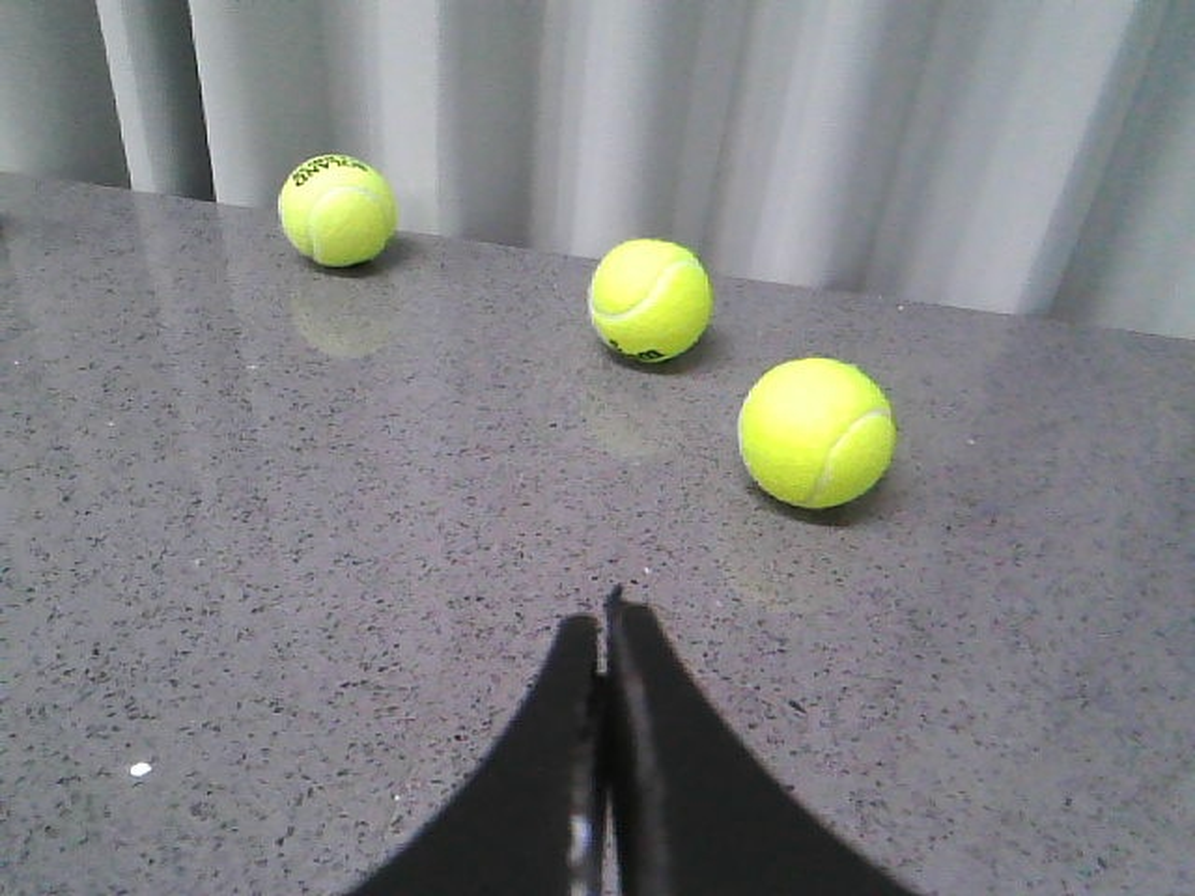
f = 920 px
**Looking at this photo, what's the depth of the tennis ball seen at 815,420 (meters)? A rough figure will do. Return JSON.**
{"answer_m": 0.38}

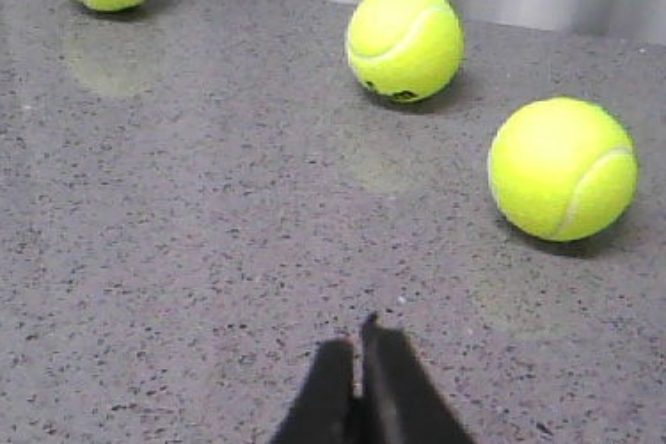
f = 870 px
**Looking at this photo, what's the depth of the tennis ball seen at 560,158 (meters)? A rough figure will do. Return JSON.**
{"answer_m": 0.38}

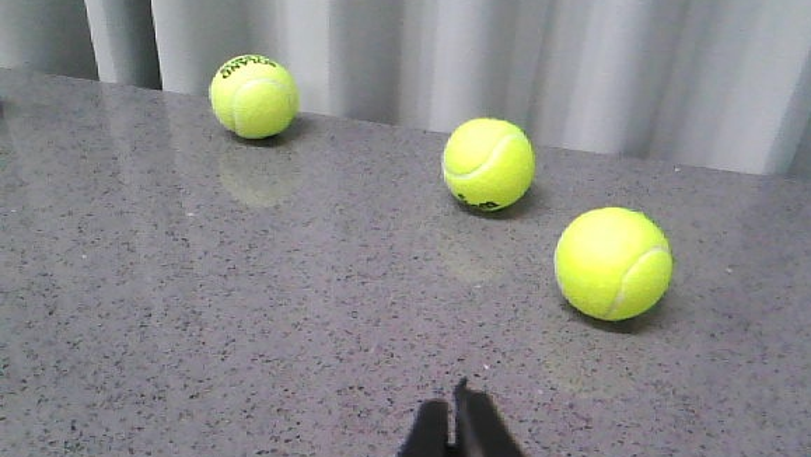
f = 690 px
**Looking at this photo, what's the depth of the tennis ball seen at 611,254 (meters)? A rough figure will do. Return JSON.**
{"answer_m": 0.38}

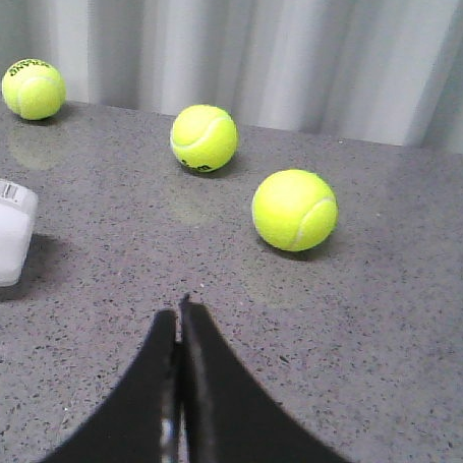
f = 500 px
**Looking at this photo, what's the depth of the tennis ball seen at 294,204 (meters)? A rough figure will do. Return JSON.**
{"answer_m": 0.38}

